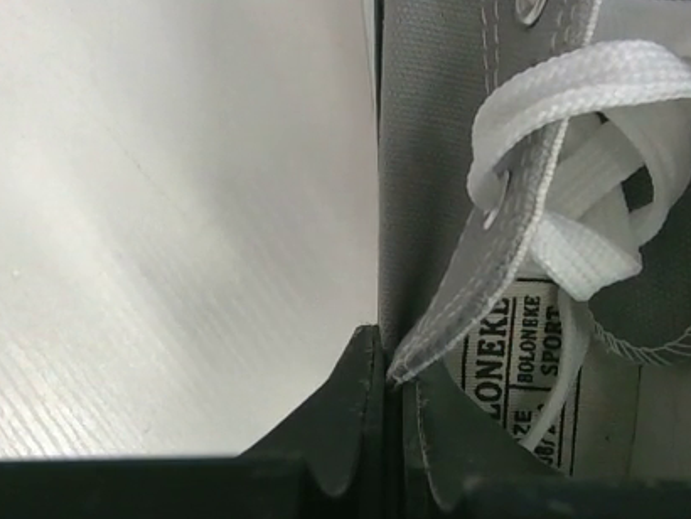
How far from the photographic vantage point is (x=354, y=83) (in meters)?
0.23

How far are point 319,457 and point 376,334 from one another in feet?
0.20

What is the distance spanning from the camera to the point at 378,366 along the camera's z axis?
11.7 cm

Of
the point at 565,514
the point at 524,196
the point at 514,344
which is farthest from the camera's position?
the point at 514,344

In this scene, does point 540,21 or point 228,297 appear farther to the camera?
point 228,297

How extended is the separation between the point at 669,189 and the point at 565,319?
0.124 ft

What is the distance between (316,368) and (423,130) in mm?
130

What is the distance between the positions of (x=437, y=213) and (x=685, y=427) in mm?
67

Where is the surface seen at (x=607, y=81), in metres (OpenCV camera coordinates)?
(0.037, -0.025, 0.089)

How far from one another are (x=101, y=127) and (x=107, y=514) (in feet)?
0.68

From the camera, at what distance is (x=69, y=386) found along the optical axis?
0.739 feet

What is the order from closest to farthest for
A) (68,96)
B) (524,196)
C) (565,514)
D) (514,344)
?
1. (565,514)
2. (524,196)
3. (514,344)
4. (68,96)

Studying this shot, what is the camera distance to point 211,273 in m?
0.23

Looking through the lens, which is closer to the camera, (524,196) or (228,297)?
(524,196)

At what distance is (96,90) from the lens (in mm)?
220

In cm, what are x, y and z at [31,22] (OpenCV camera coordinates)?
(-10.0, -7.6, 21.6)

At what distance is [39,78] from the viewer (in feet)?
0.71

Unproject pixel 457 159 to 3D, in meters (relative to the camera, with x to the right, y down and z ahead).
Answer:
(0.021, -0.019, 0.122)

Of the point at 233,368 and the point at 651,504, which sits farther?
the point at 233,368

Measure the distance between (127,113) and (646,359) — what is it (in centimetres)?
17.5

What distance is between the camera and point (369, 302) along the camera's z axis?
236 mm

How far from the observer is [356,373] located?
11.4cm

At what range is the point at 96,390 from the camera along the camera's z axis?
226mm
